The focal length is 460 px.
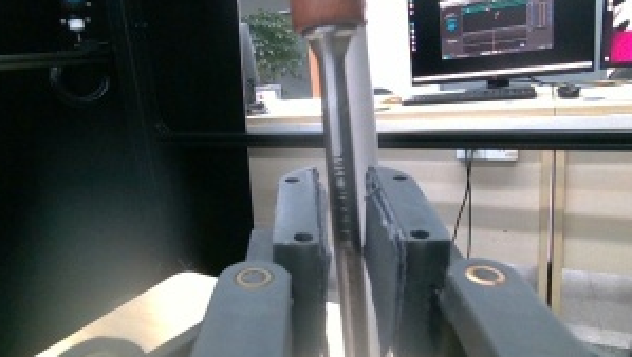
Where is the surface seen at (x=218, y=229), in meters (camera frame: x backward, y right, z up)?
(-1.466, -0.313, -0.163)

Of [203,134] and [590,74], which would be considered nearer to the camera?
[203,134]

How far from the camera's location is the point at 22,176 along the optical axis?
121.6 cm

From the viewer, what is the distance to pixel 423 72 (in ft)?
5.586

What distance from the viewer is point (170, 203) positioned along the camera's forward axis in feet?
4.929

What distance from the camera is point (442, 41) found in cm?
164.7

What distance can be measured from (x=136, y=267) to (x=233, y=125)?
630mm

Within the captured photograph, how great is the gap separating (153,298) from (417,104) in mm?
1172

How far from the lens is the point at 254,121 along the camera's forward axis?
1.592m

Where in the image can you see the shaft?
(337, 115)

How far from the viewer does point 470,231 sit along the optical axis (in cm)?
143.8

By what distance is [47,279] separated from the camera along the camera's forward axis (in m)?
1.297

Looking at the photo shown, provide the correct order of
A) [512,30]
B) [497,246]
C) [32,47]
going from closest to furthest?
[32,47] < [497,246] < [512,30]

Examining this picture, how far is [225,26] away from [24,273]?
0.885 m

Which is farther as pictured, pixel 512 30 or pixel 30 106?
pixel 512 30

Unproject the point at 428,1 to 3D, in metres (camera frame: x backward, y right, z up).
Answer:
(-1.636, 0.396, 0.630)

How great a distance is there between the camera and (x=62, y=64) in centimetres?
126.1

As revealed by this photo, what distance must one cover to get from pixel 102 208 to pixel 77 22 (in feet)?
1.857
